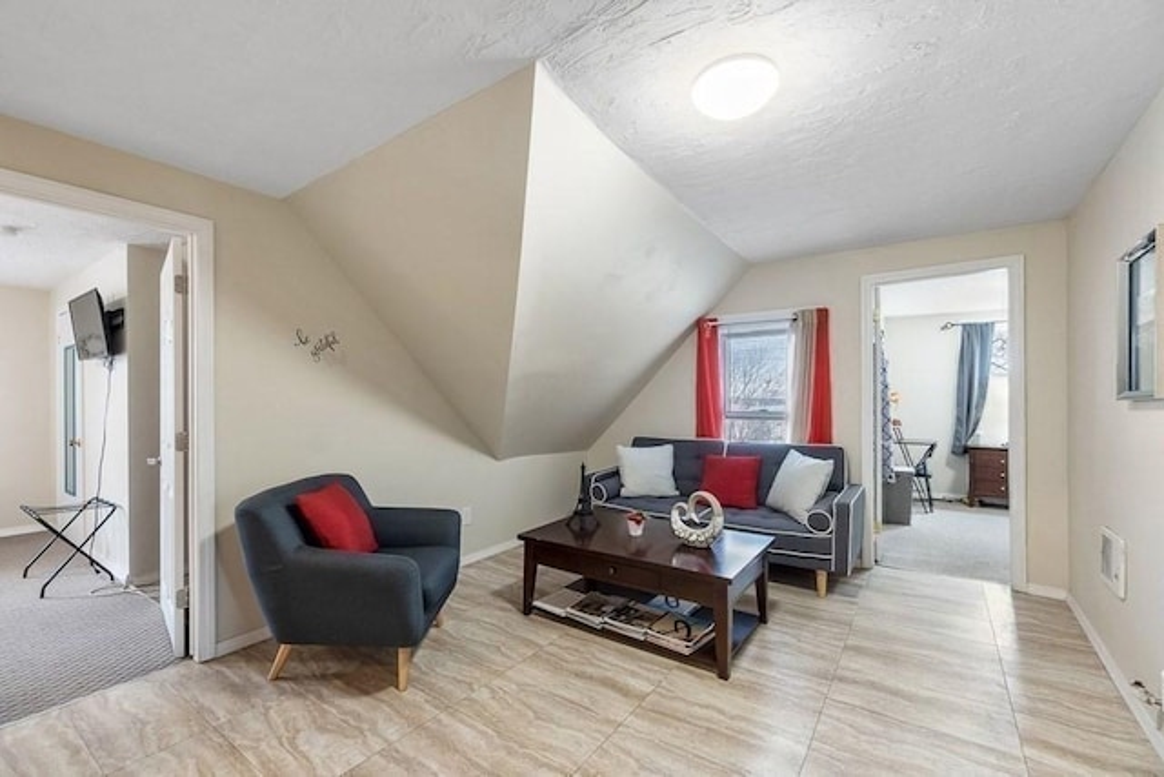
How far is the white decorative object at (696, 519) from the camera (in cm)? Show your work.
Edge pixels: (698, 490), (697, 548)
True size ≈ 30.5 cm
Size in the image = √((698 - 697)² + (548 - 490)²) = 58 px
Focal length ≈ 510 px
Depth = focal length · true size / size in the image = 510 · 30.5 / 58 = 268.2 cm
